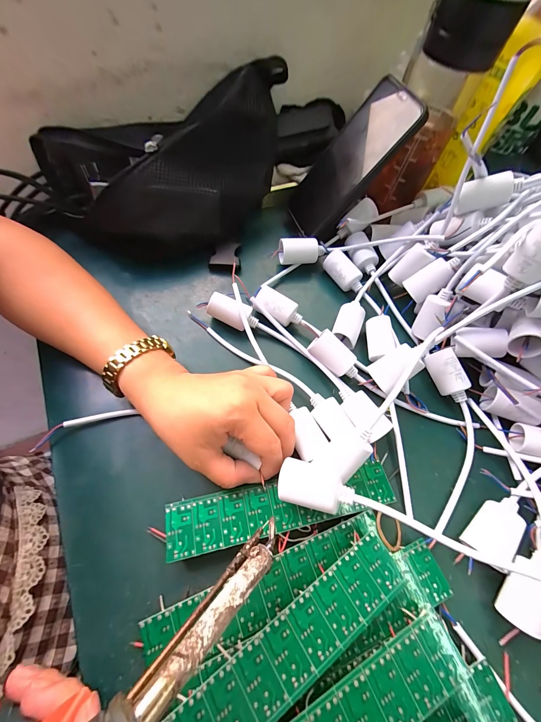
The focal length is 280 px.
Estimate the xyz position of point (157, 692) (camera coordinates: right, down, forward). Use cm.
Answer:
(-5.0, 14.7, 12.5)

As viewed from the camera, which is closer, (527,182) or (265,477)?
(265,477)

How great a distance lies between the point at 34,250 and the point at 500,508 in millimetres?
470

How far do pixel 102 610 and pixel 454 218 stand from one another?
46.1 centimetres

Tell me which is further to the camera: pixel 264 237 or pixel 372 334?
pixel 264 237

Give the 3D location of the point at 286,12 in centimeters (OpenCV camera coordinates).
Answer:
(1.9, -40.2, 32.6)

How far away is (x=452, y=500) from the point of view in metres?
0.252

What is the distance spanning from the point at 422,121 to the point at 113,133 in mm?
313

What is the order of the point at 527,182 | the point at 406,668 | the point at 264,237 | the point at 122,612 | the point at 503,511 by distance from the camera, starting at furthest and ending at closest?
the point at 264,237 > the point at 527,182 > the point at 503,511 > the point at 122,612 > the point at 406,668

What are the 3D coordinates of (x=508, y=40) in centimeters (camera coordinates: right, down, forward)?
(21.4, -28.8, 25.4)

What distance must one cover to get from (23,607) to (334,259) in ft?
1.419

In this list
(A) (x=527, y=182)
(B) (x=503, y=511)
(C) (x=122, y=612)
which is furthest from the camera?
(A) (x=527, y=182)

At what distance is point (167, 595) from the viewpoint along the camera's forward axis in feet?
0.689

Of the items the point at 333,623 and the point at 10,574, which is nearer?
the point at 333,623

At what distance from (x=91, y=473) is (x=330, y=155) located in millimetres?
415

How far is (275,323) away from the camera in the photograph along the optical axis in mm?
301

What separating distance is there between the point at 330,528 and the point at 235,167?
0.378 metres

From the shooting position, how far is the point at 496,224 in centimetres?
26.3

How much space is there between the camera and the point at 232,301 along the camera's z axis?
0.294 m

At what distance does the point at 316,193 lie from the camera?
0.344 metres

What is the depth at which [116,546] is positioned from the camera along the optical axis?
0.727 feet

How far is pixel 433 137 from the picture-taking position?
0.309 m

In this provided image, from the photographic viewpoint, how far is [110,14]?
259 mm
